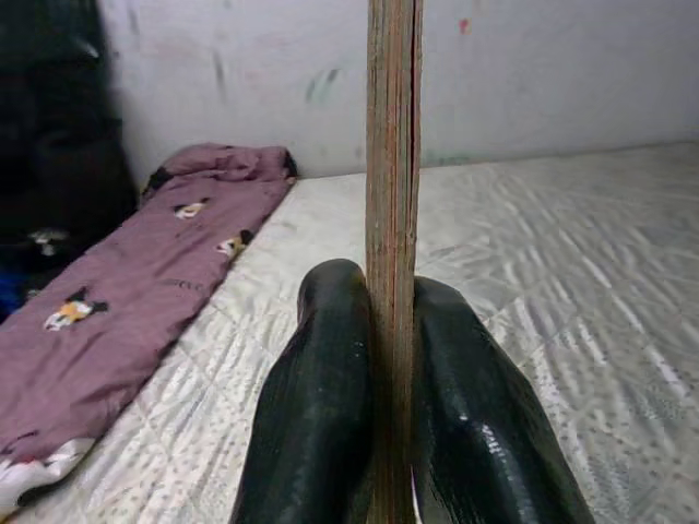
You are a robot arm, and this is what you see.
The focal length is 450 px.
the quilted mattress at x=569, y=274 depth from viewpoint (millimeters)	775
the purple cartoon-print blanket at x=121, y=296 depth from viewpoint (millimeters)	898
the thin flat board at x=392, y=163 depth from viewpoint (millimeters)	79
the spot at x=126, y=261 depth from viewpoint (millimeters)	1026
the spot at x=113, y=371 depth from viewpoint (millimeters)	674
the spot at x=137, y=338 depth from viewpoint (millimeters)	754
